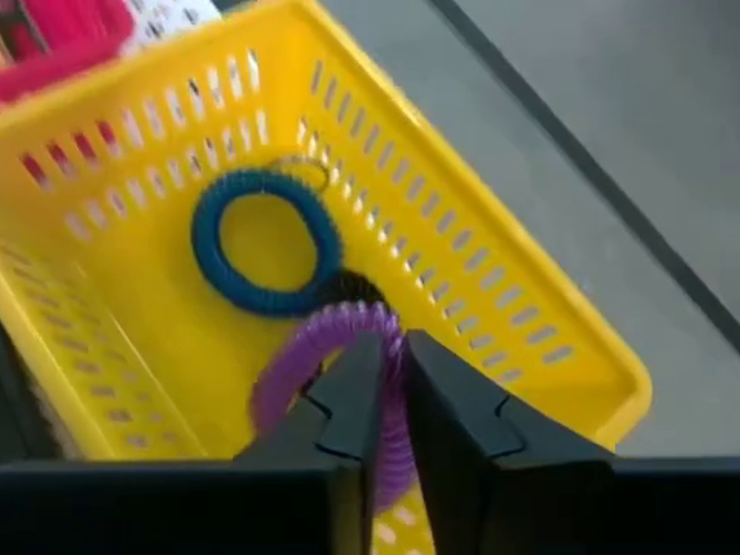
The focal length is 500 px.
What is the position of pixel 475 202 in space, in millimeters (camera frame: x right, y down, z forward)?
(29, -21, 142)

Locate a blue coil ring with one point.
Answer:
(267, 239)

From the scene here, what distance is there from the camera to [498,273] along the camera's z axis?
0.148 metres

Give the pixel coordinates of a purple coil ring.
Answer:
(324, 347)

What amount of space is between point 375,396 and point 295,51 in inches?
4.80

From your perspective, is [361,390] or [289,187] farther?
[289,187]

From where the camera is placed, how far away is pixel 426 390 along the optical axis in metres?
0.085

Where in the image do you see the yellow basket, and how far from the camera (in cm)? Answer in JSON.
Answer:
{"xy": [511, 309], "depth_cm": 15.1}

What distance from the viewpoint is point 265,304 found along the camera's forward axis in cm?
16.3

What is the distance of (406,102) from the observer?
0.482 feet

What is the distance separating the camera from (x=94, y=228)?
0.510 feet

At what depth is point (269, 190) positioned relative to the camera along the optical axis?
0.563 feet

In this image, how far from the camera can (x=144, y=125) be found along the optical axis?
0.471 ft

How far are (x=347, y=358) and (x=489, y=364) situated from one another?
3.59 inches

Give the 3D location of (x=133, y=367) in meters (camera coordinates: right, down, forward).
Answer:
(-0.070, 0.027, 0.147)

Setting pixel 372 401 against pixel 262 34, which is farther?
pixel 262 34

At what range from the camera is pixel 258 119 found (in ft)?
0.556

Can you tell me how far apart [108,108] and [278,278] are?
7.2cm

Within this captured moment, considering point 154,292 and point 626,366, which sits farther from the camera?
point 154,292

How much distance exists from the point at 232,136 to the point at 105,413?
99 mm
